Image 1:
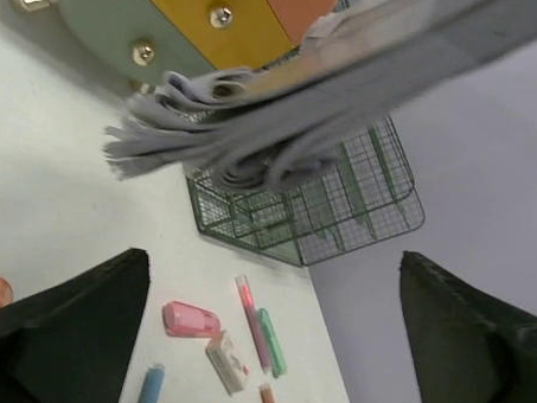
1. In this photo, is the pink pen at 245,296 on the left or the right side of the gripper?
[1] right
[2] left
2
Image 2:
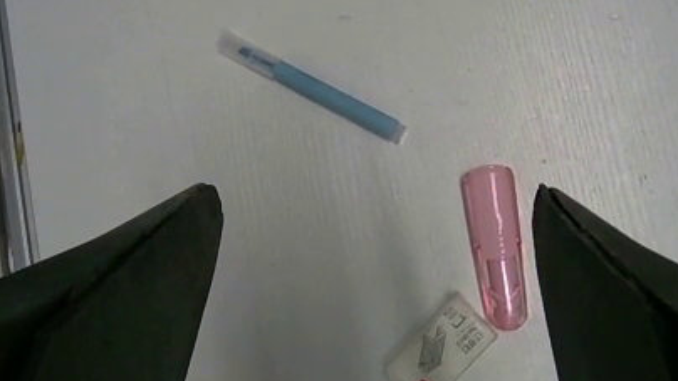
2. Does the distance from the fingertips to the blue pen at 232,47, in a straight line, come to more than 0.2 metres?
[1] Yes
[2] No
1
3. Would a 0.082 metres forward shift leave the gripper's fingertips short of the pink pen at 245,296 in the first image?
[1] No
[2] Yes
2
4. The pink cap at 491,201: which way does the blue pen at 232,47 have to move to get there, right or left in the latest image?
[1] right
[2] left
1
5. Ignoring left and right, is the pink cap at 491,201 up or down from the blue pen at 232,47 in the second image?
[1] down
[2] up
1
